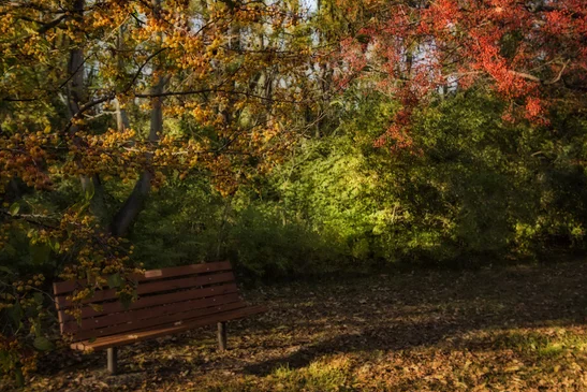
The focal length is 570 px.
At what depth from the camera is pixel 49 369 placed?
477cm

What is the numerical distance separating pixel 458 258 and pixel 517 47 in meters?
3.83

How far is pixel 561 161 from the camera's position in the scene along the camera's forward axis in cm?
1100

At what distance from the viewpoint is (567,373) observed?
4.68m

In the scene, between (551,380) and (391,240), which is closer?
(551,380)

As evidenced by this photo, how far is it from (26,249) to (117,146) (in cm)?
373

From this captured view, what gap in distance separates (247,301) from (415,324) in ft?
7.93

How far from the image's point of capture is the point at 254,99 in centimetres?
393

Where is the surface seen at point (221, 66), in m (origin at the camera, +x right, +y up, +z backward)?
(-0.96, 1.73, -7.51)

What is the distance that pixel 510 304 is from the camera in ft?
24.2

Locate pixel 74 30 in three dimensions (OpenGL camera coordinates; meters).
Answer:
(-1.40, 1.06, -3.60)

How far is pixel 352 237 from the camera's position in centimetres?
1025

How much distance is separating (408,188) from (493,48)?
10.1 ft

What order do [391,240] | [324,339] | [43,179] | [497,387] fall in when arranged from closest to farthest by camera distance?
[43,179], [497,387], [324,339], [391,240]

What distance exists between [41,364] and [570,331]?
5.21m

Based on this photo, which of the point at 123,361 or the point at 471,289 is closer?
the point at 123,361

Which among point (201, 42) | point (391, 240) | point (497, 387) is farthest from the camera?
point (391, 240)

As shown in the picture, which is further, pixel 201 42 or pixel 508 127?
pixel 508 127

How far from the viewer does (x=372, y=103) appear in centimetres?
1118

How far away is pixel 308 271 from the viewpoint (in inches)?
361

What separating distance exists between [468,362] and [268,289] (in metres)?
3.94

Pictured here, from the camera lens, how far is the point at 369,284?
355 inches

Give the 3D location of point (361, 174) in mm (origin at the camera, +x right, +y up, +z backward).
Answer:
(1254, 399, -10503)
